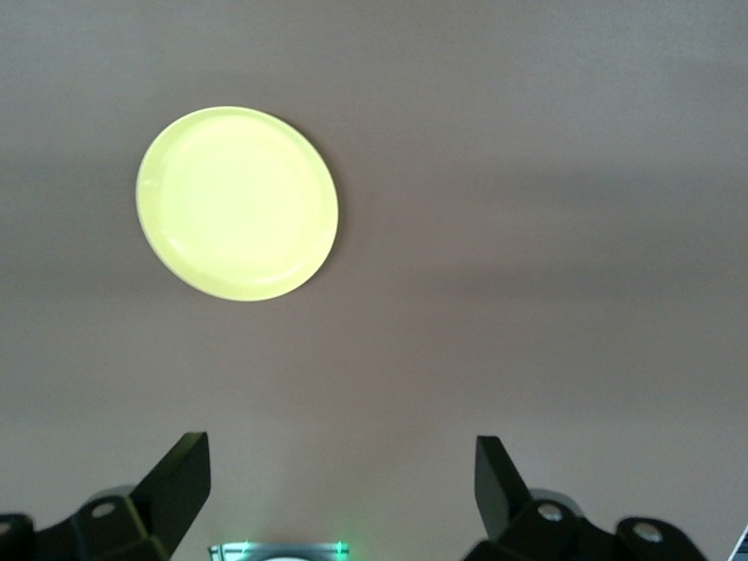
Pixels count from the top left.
- in-plane offset from the tool axis to the yellow plate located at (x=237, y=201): Left 120 mm, up 105 mm.
- TCP to the yellow plate along tool axis: 284 mm.
